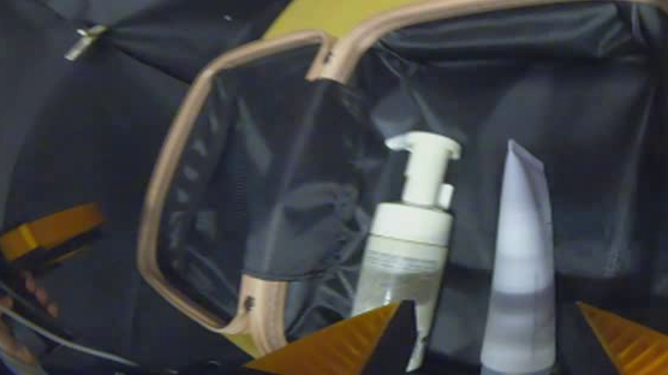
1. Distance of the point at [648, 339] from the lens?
7.6 cm
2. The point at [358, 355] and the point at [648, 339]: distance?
9.9 cm
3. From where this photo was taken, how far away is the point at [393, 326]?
13.0 cm
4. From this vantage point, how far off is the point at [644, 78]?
14.9 cm
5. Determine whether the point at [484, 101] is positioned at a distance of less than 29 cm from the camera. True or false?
True
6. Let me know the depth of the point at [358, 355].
10.6 cm
